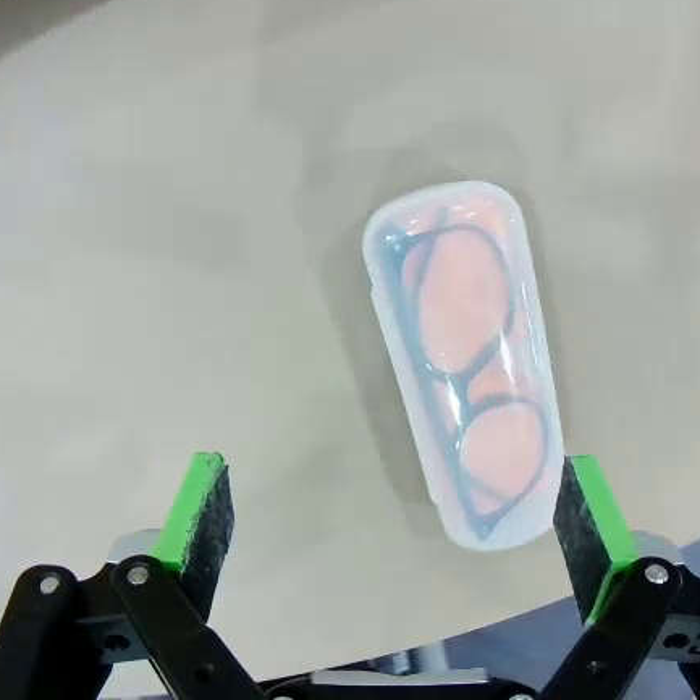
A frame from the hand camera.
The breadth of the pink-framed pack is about 7 centimetres.
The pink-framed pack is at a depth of 25 centimetres.
